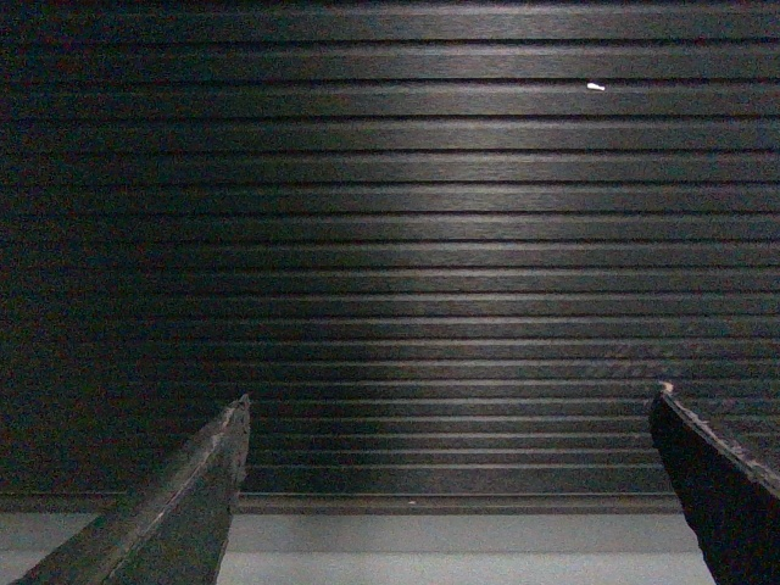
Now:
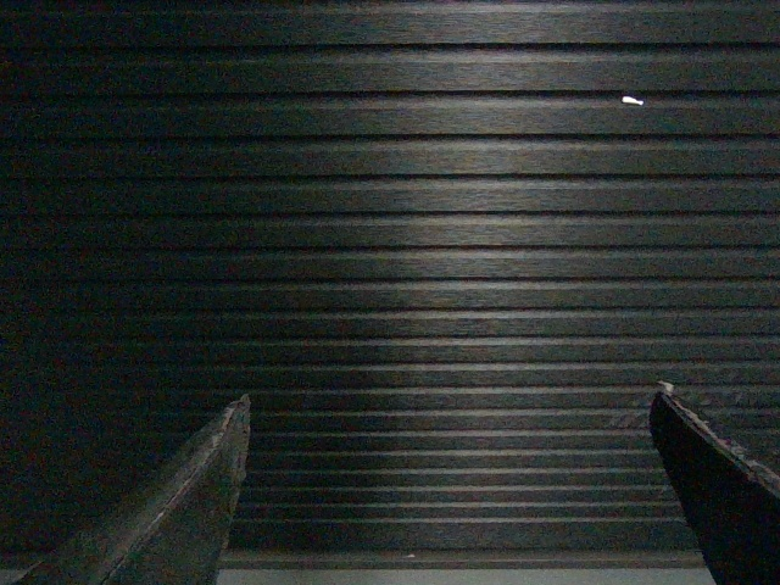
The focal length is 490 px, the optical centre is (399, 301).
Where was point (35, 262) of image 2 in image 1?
[93, 256]
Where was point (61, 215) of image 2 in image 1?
[115, 218]
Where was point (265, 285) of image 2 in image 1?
[277, 275]
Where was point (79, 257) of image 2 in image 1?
[128, 252]
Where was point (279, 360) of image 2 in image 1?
[288, 337]
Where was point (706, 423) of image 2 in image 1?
on the gripper
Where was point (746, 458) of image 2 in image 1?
on the gripper
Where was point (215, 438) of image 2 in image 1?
on the gripper
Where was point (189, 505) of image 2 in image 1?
on the gripper
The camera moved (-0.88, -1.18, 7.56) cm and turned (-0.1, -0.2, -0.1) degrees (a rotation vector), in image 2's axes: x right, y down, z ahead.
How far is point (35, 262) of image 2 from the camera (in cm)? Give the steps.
Same point in image 1: (93, 256)
Lens distortion: small
With the camera's turn undone = (93, 256) rotated by (0.1, 0.2, 0.1) degrees = (95, 255)
Shift in x = 95 - 35 = 60 px
Pixels from centre = 95 - 399 = -304 px
Depth = (focal length × move right - pixels from centre × move ahead) / shift = (490 × (-0.88) - (-304) × 7.56) / 60 = (-431.2 - (-2298.24)) / 60 = 1867.04 / 60 = 31.1 cm
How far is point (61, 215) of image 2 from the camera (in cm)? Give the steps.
Same point in image 1: (115, 218)
Lens distortion: small
With the camera's turn undone = (115, 218) rotated by (0.1, 0.2, 0.1) degrees = (117, 217)
Shift in x = 117 - 61 = 56 px
Pixels from centre = 117 - 399 = -282 px
Depth = (focal length × move right - pixels from centre × move ahead) / shift = (490 × (-0.88) - (-282) × 7.56) / 56 = (-431.2 - (-2131.92)) / 56 = 1700.72 / 56 = 30.4 cm
